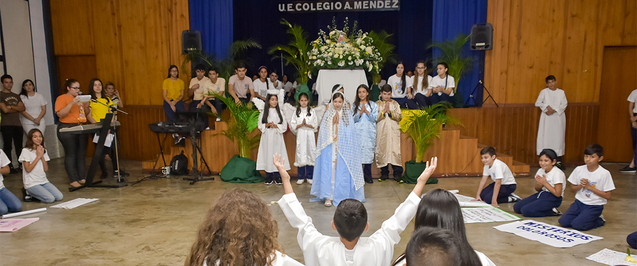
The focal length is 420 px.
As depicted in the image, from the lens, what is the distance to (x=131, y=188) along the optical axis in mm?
5750

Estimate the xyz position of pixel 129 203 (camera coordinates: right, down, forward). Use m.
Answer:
(-2.22, 0.83, 4.97)

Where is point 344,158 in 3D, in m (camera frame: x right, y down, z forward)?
(0.29, 0.28, 4.72)

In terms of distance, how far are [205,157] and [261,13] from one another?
3534mm

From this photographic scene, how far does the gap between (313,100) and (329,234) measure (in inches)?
139

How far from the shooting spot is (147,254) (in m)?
3.43

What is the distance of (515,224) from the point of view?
13.3ft

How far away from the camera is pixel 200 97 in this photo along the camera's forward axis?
23.1 ft

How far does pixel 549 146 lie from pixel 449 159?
1914mm

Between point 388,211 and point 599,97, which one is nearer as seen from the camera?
point 388,211

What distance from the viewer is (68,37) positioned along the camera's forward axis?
328 inches

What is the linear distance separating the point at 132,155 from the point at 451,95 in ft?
19.6

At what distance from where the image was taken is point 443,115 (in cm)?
602

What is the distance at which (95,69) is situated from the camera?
27.7 feet

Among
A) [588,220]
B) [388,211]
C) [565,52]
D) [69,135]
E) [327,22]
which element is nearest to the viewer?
[588,220]

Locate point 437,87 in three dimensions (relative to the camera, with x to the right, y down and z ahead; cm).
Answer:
(191, -74, 681)

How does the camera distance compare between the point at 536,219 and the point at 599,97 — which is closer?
the point at 536,219

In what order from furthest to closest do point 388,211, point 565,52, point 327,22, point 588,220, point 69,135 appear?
point 327,22 > point 565,52 > point 69,135 > point 388,211 > point 588,220

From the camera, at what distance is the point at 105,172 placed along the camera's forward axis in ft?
20.7

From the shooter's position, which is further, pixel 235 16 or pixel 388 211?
pixel 235 16

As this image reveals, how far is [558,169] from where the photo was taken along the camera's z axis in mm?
4270

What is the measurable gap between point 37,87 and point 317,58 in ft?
17.9

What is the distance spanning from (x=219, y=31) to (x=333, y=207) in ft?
15.9
